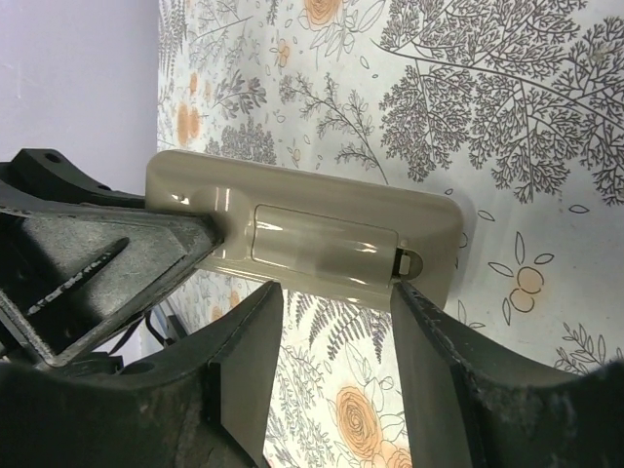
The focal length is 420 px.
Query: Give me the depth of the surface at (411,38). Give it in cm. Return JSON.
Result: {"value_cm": 17.6}
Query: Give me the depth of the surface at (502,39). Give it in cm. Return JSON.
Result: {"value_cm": 14.1}
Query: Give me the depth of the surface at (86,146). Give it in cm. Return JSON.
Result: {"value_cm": 62.6}
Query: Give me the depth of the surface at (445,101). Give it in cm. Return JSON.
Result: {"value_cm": 16.3}
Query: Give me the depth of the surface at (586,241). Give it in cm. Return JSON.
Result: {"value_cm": 12.1}
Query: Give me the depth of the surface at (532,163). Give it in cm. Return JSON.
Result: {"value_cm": 13.4}
